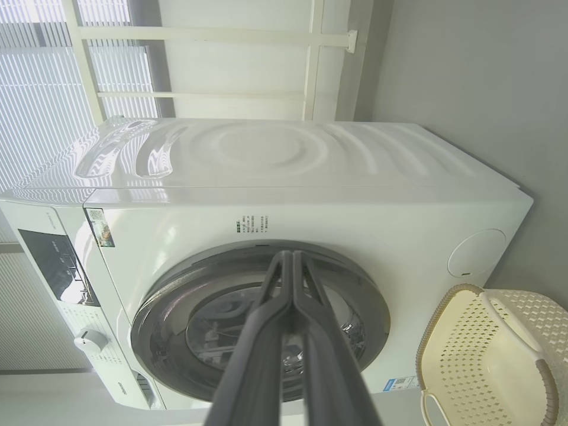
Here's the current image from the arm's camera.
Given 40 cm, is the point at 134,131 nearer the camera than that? Nope.
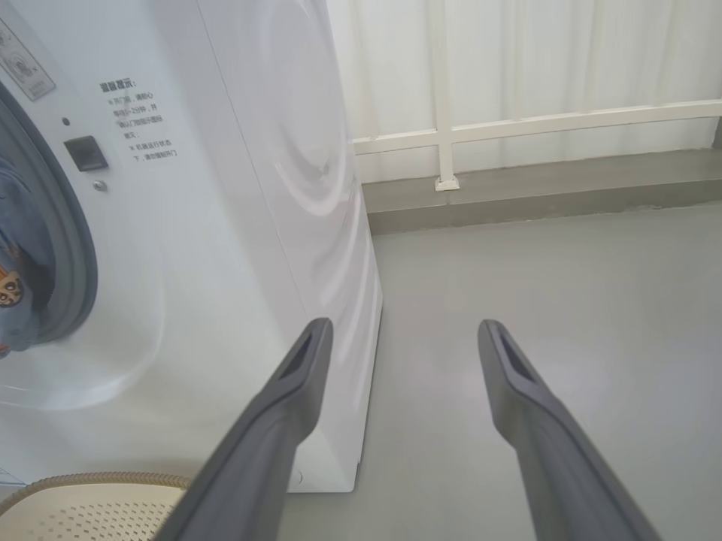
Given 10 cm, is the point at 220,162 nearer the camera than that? Nope.
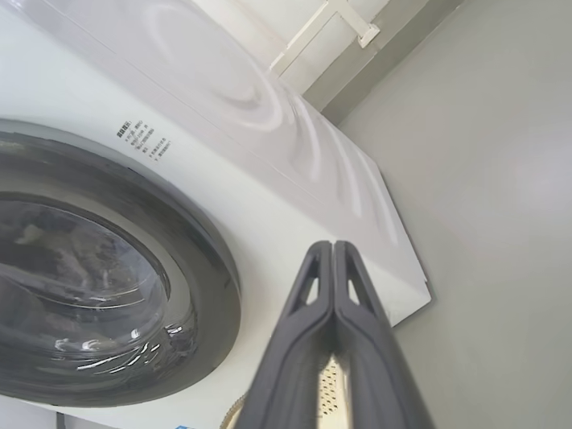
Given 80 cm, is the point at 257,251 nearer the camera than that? Yep.
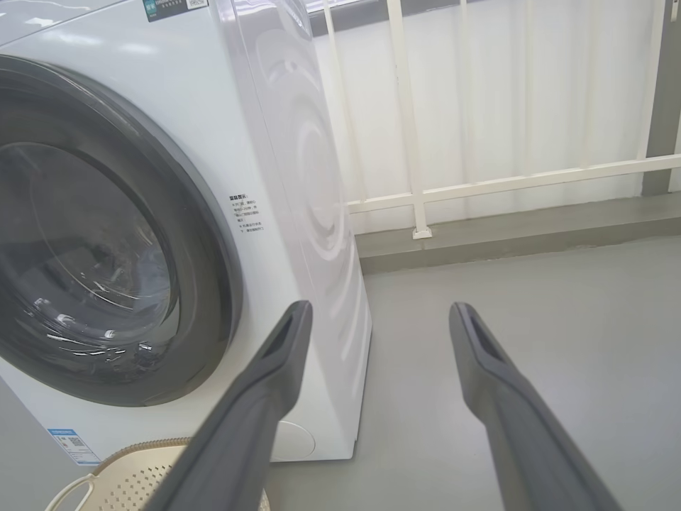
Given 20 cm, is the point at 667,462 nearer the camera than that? Nope.
